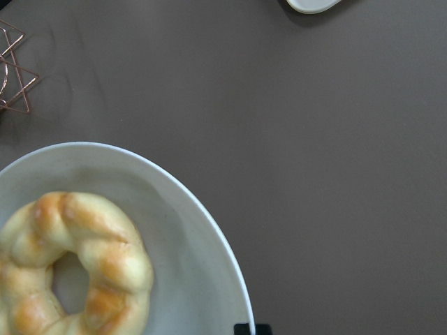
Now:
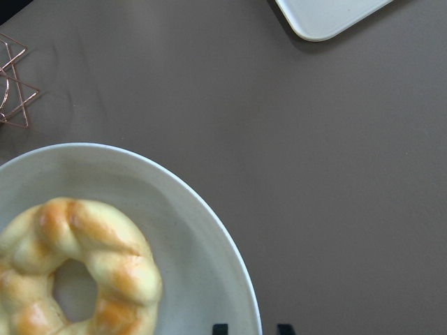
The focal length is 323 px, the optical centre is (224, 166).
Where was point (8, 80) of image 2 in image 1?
[6, 66]
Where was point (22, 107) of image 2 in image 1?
[22, 92]
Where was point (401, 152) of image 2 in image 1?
[398, 124]
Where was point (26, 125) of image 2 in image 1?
[27, 111]
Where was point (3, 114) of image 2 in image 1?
[4, 101]
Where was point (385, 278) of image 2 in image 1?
[382, 250]
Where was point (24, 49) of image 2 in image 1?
[22, 34]
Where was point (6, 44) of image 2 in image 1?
[4, 30]
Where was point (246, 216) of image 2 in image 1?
[244, 192]
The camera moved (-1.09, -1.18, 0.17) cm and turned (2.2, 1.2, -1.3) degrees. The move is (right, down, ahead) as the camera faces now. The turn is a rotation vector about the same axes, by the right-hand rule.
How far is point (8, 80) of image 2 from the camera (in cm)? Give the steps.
Match in image 1: (6, 66)
Lens distortion: small
Corrected for the turn = (6, 66) rotated by (-2.2, -1.2, 1.3) degrees = (1, 73)
Disparity in x = 1 - 8 = -7 px, too small to triangulate
Depth ≈ 54.1 cm
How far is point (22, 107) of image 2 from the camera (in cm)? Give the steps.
Match in image 1: (22, 92)
Lens distortion: small
Corrected for the turn = (22, 92) rotated by (-2.2, -1.2, 1.3) degrees = (16, 99)
Disparity in y = 99 - 107 = -8 px, too small to triangulate
Depth ≈ 51.8 cm
